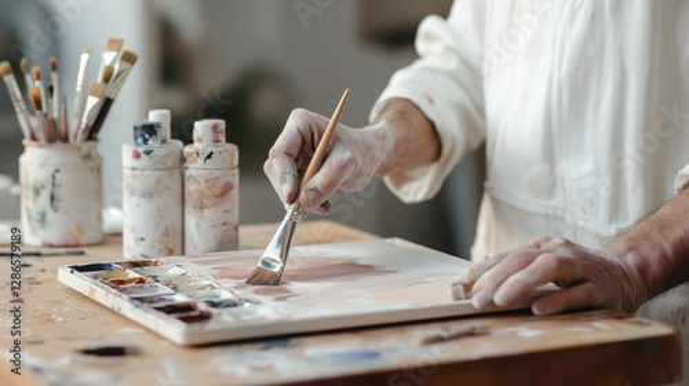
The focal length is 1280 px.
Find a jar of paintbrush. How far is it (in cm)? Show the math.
Pixel: (61, 193)
Opposite edges: (58, 144), (64, 246)
Span in the image = √((64 - 58)² + (246 - 144)²) = 102 px
Real span ≈ 11.5 cm
Depth = focal length · real span / span in the image = 1280 · 11.5 / 102 = 144.3 cm
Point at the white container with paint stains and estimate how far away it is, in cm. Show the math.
Pixel: (152, 193)
Opposite edges: (152, 122), (152, 257)
Span in the image = 257 - 122 = 135 px
Real span ≈ 14.4 cm
Depth = focal length · real span / span in the image = 1280 · 14.4 / 135 = 136.5 cm
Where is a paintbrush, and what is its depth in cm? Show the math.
Pixel: (292, 215)
Opposite edges: (261, 284), (347, 88)
Span in the image = √((347 - 261)² + (284 - 88)²) = 214 px
Real span ≈ 20.3 cm
Depth = focal length · real span / span in the image = 1280 · 20.3 / 214 = 121.4 cm
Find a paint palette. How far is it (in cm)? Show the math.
Pixel: (285, 305)
Opposite edges: (66, 284), (525, 305)
Span in the image = √((525 - 66)² + (305 - 284)²) = 459 px
Real span ≈ 41.0 cm
Depth = focal length · real span / span in the image = 1280 · 41.0 / 459 = 114.3 cm
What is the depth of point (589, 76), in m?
1.45
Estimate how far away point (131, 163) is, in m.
1.36
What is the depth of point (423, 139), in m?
1.58
